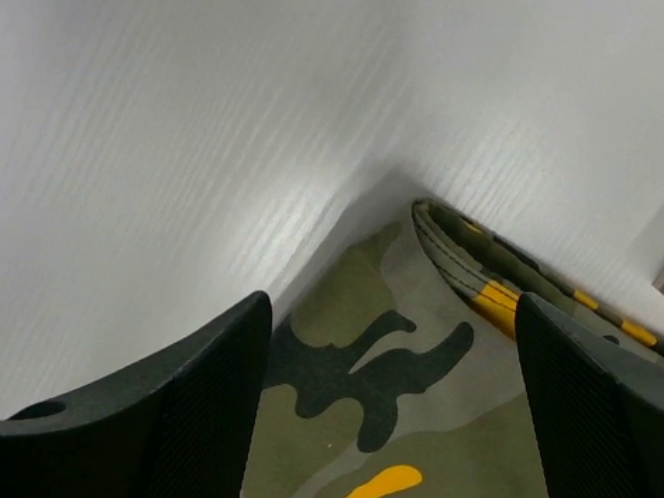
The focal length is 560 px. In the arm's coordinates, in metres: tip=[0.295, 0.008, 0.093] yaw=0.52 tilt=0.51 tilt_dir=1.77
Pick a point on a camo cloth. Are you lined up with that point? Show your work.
Camo cloth: pixel (395, 464)
Spot straight below the gripper: (358, 206)
Offset right in the picture ~ 0.013 m
Offset up in the picture ~ -0.128 m
Picture right, in the arm's axes = (cos(yaw), sin(yaw)) = (cos(0.52), sin(0.52)) = (0.868, 0.497)
Picture up, in the arm's axes = (-sin(yaw), cos(yaw)) = (-0.497, 0.868)
Move = offset right * picture right + offset up * picture up = 0.013 * (0.868, 0.497) + (-0.128) * (-0.497, 0.868) = (0.075, -0.105) m
Goal = tip + move = (0.295, 0.008) + (0.075, -0.105) = (0.370, -0.097) m
Distance to move = sqrt(0.075**2 + (-0.105)**2) = 0.129 m
Lined up (within 0.02 m)? 0.129 >= 0.02, so no
